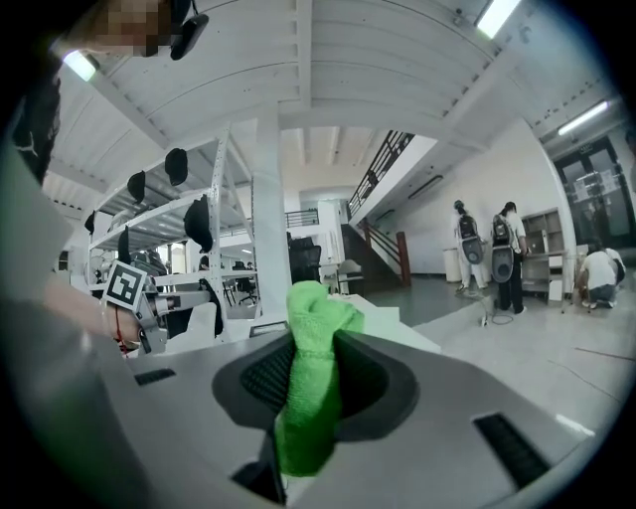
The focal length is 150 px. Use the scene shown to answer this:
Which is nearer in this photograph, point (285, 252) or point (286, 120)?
point (285, 252)

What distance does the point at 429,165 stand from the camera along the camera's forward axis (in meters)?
2.582

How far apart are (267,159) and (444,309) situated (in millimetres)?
2502

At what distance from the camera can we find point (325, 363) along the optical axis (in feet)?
0.259

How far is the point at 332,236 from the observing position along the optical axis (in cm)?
340.9

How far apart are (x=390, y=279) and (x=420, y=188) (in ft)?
7.815

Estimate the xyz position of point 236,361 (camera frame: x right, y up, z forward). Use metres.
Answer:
(-0.039, -0.049, 0.054)

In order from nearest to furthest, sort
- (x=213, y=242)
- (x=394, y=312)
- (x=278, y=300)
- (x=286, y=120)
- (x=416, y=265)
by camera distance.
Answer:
(x=394, y=312) → (x=213, y=242) → (x=278, y=300) → (x=286, y=120) → (x=416, y=265)

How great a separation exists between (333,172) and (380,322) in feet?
22.684

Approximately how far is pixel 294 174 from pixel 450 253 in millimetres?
6392

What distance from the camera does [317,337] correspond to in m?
0.084

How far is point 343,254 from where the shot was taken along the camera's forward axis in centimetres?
311.5

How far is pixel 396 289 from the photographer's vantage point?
2.974m

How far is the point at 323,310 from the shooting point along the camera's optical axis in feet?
0.328

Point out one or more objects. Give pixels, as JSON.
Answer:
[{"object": "cloth", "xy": [311, 399]}]

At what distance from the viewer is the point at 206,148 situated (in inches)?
28.38

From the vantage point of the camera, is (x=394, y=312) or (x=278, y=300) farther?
(x=278, y=300)

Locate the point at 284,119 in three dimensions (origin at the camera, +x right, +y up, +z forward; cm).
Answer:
(-40.7, 151.8, 130.9)
